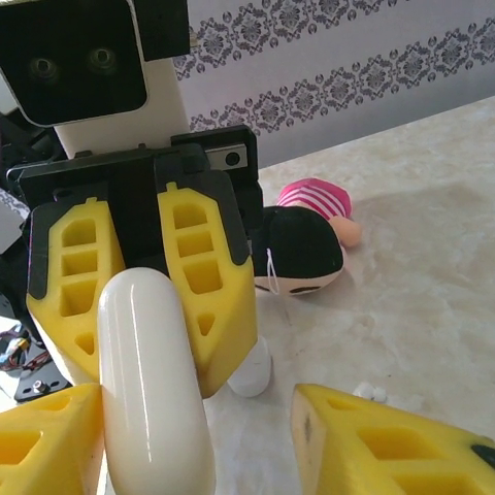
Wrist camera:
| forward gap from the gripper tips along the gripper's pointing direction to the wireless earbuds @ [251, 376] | 215 millimetres |
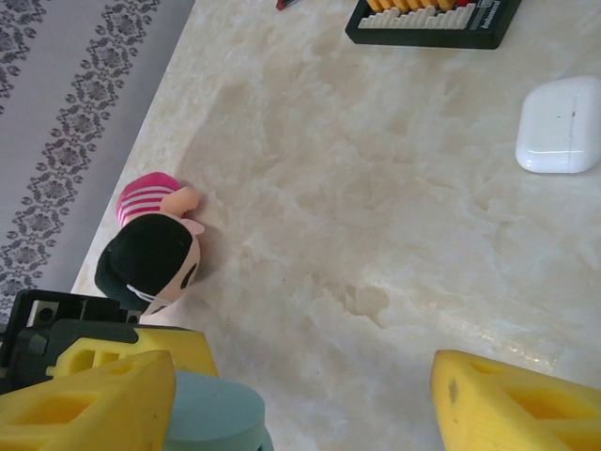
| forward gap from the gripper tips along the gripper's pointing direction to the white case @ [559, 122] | 153 millimetres |
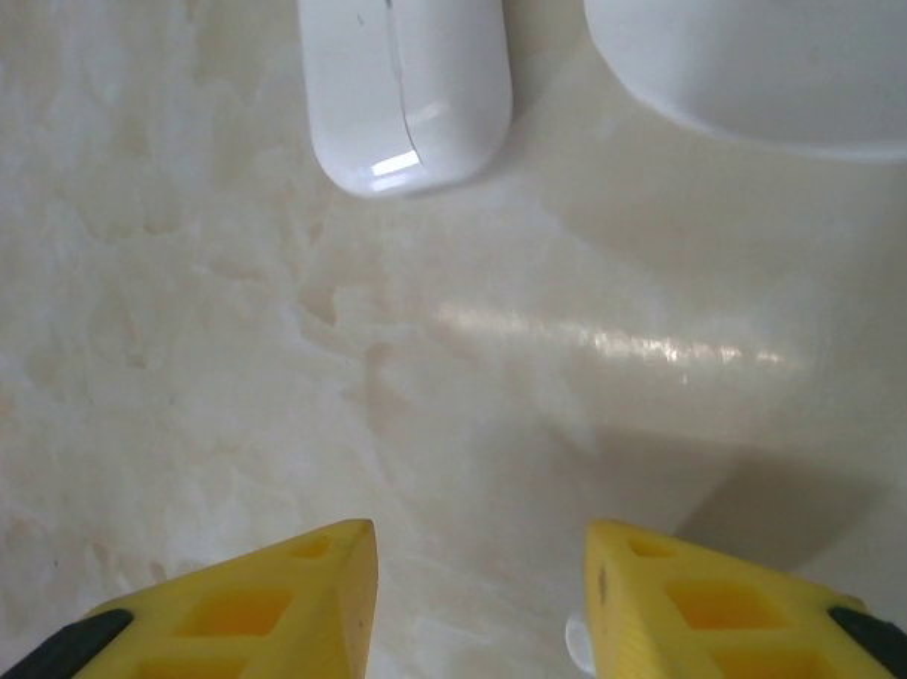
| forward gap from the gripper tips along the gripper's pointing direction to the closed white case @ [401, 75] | 44 millimetres |
